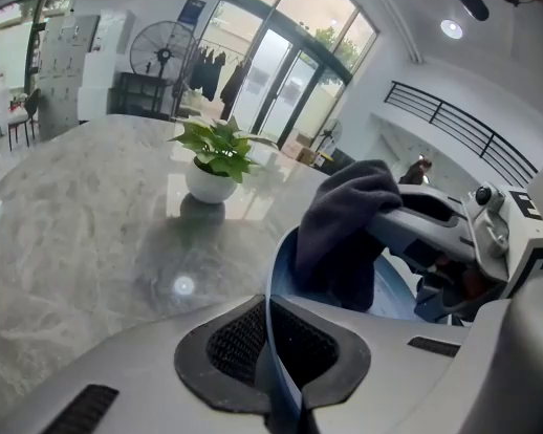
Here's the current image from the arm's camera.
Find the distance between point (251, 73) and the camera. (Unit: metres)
2.47
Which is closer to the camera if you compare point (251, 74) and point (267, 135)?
point (251, 74)
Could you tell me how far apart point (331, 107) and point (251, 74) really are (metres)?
2.31
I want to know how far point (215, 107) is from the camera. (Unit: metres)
2.74
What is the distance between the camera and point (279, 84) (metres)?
2.80
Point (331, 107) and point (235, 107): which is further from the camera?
point (331, 107)
